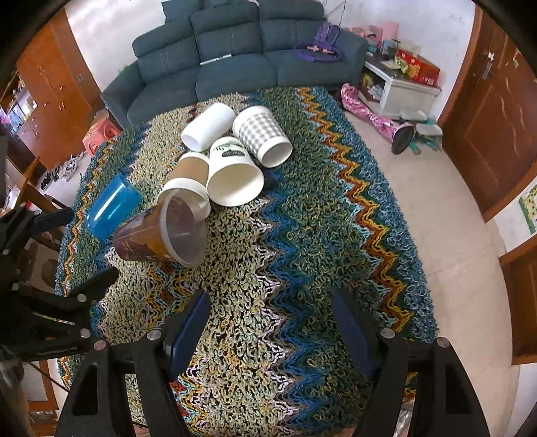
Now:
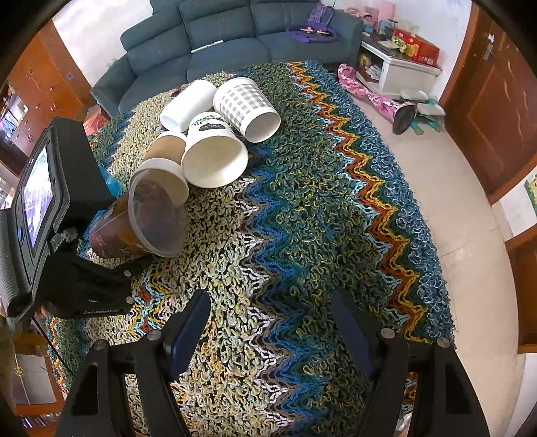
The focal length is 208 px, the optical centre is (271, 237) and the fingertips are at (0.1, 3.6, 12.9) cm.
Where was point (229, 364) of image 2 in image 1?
[244, 358]
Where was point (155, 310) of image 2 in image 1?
[177, 310]
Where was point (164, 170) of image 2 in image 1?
[190, 190]
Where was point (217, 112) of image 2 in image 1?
[236, 137]
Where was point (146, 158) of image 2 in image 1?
[172, 176]
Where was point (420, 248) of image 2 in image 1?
[407, 262]
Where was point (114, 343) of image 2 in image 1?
[131, 340]
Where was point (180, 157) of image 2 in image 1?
[204, 179]
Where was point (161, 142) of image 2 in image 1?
[185, 162]
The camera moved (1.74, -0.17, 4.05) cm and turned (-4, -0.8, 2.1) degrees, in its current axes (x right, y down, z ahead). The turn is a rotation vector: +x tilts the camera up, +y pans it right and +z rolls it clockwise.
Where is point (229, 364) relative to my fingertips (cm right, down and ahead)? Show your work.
Match in image 1: (244, 358)
Lens distortion: too large to triangulate
Estimated depth ≈ 16.6 cm
Right of the camera ≈ -4.0 cm
Down from the camera ≈ 11.9 cm
Offset = (right, down, depth) - fingertips = (-4.0, 11.9, 16.6) - (0.1, 3.6, 12.9) = (-4.1, 8.3, 3.7) cm
Between the fingers? no
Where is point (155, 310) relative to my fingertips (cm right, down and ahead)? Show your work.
Match in image 1: (177, 310)
Lens distortion: too large to triangulate
Estimated depth ≈ 18.9 cm
Right of the camera ≈ -12.6 cm
Down from the camera ≈ 7.8 cm
Offset = (right, down, depth) - fingertips = (-12.6, 7.8, 18.9) - (0.1, 3.6, 12.9) = (-12.7, 4.2, 6.0) cm
Between the fingers? no
